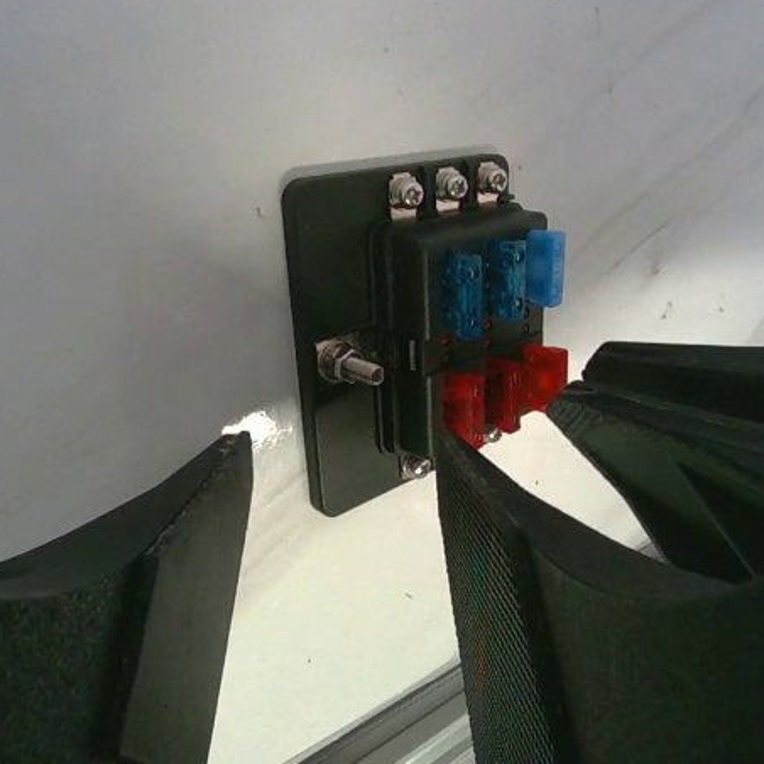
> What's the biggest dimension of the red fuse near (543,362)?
16 mm
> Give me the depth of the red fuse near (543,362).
169 mm
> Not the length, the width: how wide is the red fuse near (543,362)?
11 mm
